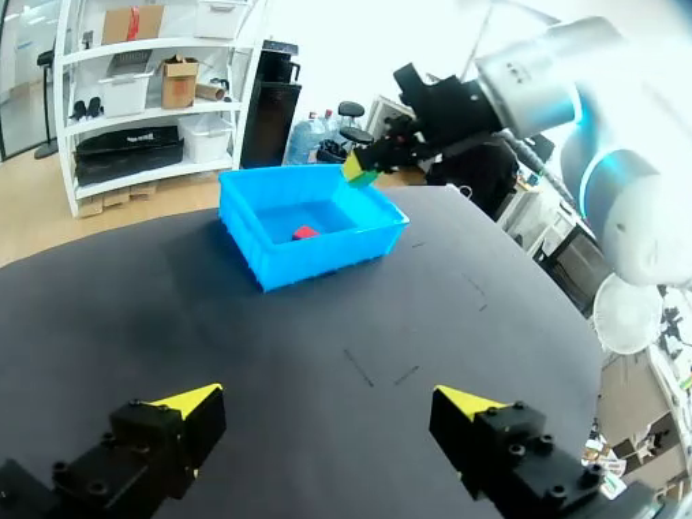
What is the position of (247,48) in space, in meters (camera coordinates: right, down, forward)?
(-0.567, -1.321, 1.344)

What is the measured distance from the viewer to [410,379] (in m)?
0.296

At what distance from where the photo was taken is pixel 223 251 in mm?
348

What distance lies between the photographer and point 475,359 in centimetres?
34.8

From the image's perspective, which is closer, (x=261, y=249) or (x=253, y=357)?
(x=253, y=357)

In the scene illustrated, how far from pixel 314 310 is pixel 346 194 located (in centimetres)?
23.9

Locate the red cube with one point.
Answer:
(305, 235)

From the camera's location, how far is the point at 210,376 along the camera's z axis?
22.8 cm

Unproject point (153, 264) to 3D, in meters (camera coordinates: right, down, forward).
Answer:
(-0.234, 0.001, 0.295)

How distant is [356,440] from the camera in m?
0.227

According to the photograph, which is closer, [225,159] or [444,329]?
[444,329]

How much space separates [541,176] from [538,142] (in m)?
0.315

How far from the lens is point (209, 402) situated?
0.285ft

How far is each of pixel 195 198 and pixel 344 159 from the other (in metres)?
1.049

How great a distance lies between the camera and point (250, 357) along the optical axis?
0.845 ft

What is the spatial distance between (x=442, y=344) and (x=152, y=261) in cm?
38.6

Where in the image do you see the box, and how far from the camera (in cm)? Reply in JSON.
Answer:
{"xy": [287, 258], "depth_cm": 30.1}

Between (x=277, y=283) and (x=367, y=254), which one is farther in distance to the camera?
(x=367, y=254)

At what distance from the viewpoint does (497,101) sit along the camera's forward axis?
0.211m
